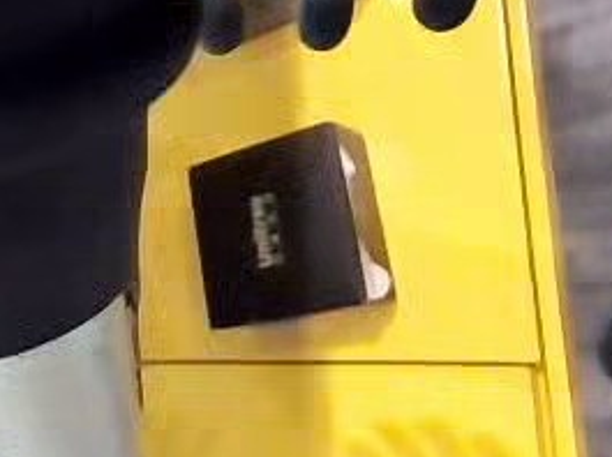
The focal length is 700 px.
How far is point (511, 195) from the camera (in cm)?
38.0
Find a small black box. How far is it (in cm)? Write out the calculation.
Pixel: (287, 222)
Edge pixels: (269, 140), (303, 317)
Size in the image = sqrt((303 - 269)**2 + (317 - 140)**2) = 180 px
Real size ~ 10.8 cm
Depth = focal length * real size / size in the image = 700 * 10.8 / 180 = 42.0 cm
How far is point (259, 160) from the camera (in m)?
0.429
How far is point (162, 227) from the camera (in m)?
0.487
